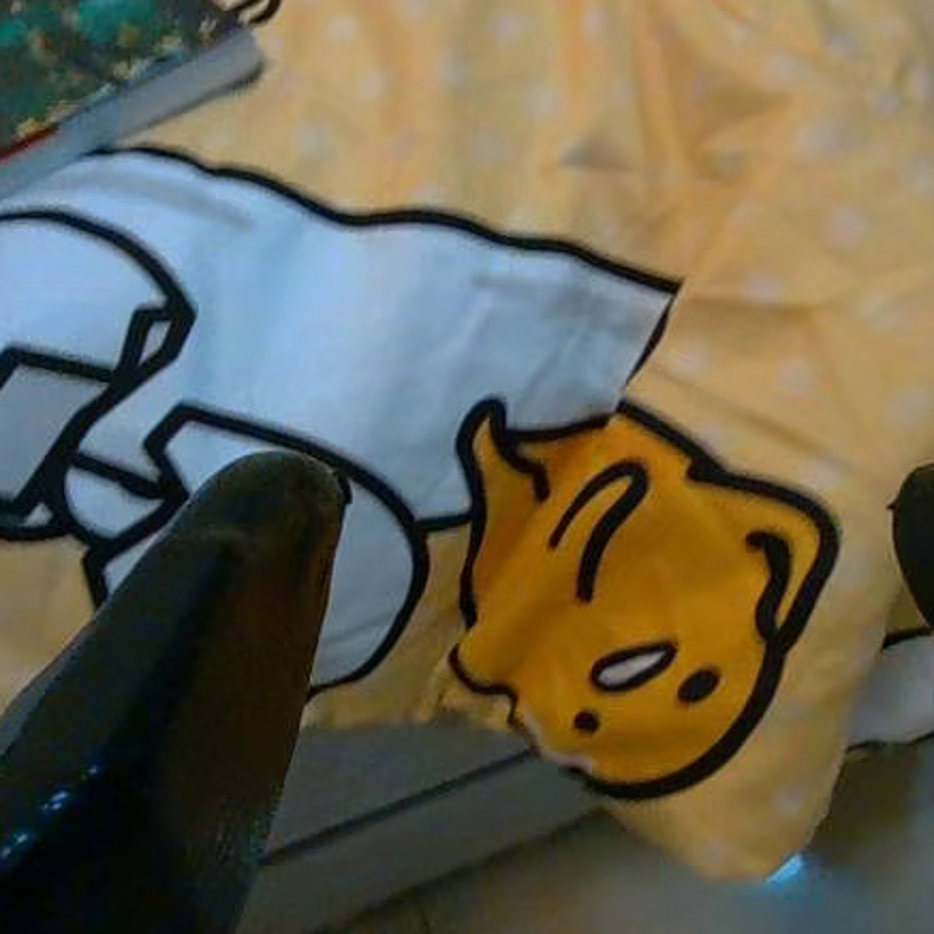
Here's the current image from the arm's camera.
If x-coordinates increased from the right edge toward the left edge, would the book have a lower x-coordinate than the printed yellow character?
1. no
2. yes
1.
If a pan meant to centre the book went the wrong way, which edge of the view would the book drift toward, right or left?
1. right
2. left
2.
Does the left side of the frame lie nearer to the printed yellow character than the right side does?
1. no
2. yes
1.
